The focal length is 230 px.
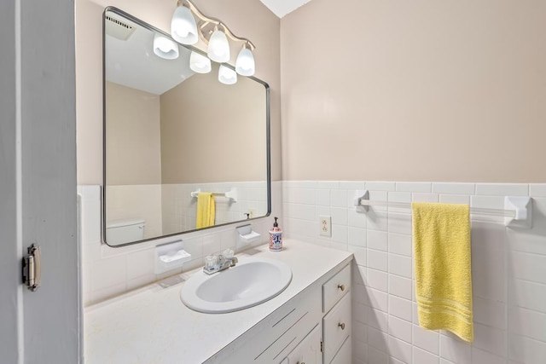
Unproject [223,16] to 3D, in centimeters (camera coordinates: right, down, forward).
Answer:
(-26, -85, 118)

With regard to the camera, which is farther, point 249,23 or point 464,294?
point 249,23

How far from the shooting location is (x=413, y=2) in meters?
1.04

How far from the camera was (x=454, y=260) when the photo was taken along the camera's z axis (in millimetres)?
892

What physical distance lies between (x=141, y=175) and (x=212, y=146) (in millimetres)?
386

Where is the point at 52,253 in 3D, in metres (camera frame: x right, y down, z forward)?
(-0.30, 0.10, 0.31)

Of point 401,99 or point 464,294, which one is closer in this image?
point 464,294

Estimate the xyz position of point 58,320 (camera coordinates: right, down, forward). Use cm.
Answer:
(-30, 19, 32)

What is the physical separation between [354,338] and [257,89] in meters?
1.50

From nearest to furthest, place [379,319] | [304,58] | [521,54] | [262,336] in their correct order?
[262,336]
[521,54]
[379,319]
[304,58]

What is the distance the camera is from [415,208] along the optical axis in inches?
37.7

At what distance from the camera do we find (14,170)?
0.92ft

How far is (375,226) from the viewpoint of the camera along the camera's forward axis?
1137mm

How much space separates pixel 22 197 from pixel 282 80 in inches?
57.9

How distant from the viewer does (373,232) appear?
3.76ft

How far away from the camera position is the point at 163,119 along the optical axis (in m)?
0.95

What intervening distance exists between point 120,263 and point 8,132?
69cm

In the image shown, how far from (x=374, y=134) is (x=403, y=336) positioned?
0.97 meters

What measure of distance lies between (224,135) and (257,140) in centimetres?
23

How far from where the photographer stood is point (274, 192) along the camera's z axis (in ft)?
4.83

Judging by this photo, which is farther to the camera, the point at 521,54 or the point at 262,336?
the point at 521,54

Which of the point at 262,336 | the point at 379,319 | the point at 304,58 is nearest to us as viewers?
the point at 262,336

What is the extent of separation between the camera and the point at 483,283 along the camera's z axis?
2.95ft
